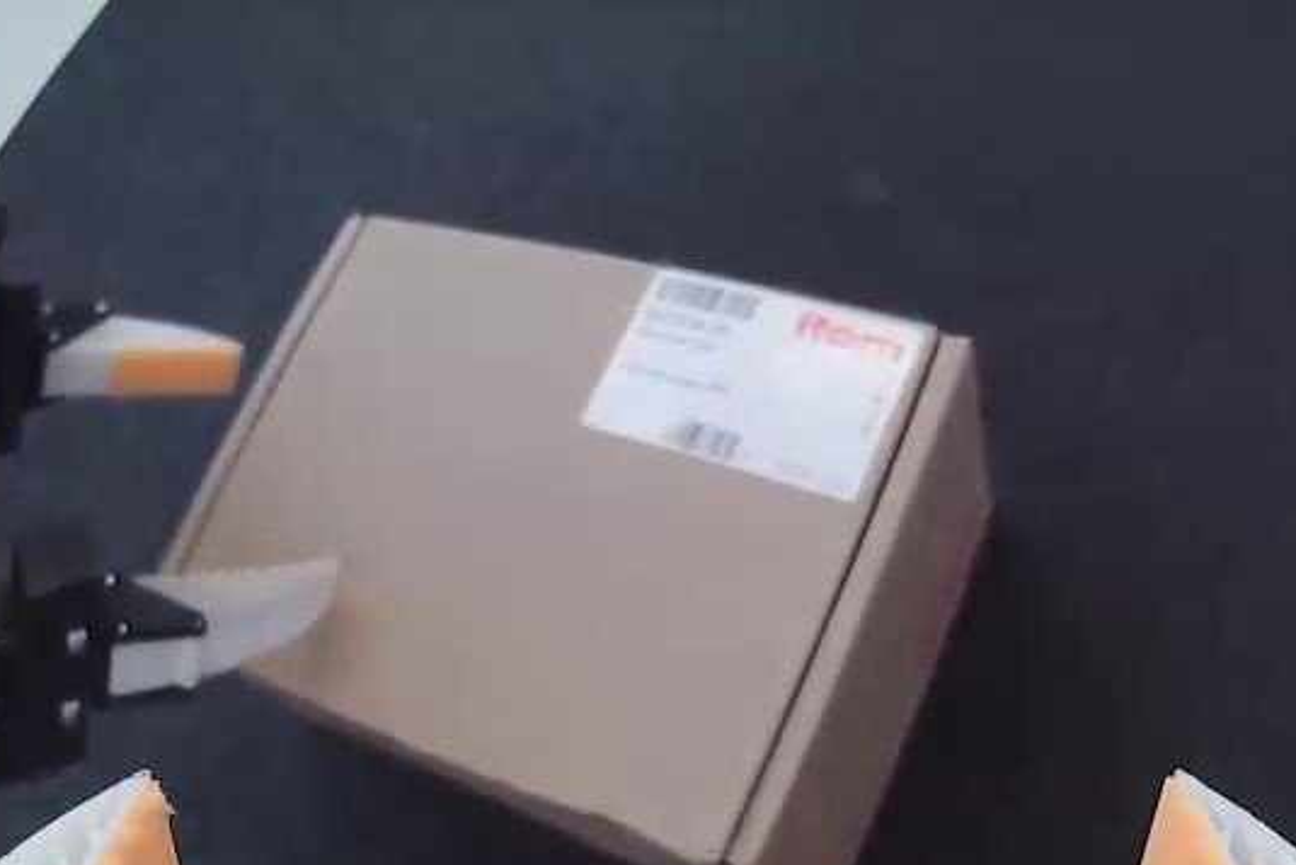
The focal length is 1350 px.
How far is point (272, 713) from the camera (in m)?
0.41
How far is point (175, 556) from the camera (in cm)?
32.6
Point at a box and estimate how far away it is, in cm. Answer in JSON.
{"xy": [582, 536], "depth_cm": 28.7}
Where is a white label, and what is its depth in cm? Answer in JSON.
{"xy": [747, 374], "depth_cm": 29.0}
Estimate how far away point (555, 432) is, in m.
0.30
